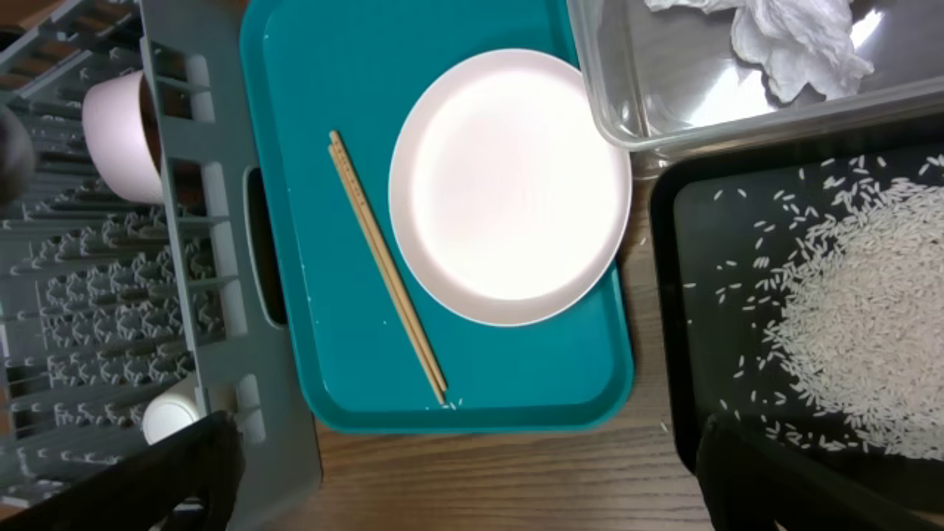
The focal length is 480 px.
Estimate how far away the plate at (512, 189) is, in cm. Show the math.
Actual size: about 18.8 cm
Edges: (440, 77), (571, 303)
Size in the image = sqrt((571 - 440)^2 + (303 - 77)^2) = 261 px
Depth = focal length * actual size / size in the image = 480 * 18.8 / 261 = 34.6 cm
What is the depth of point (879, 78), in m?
0.25
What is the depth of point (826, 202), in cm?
26.3
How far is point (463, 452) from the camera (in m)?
0.39
